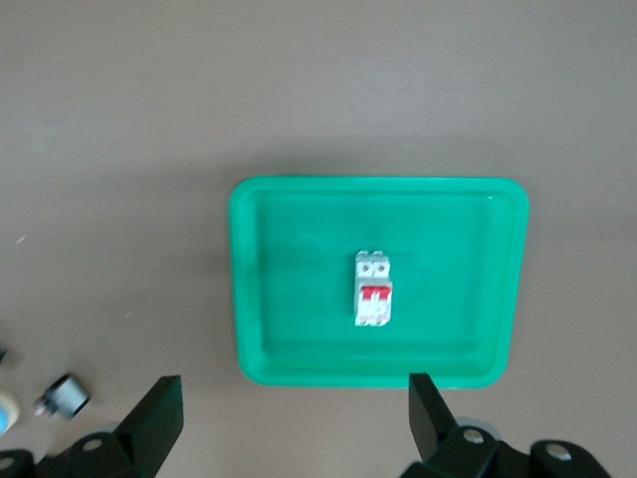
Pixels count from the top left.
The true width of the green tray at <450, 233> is 33.3 cm.
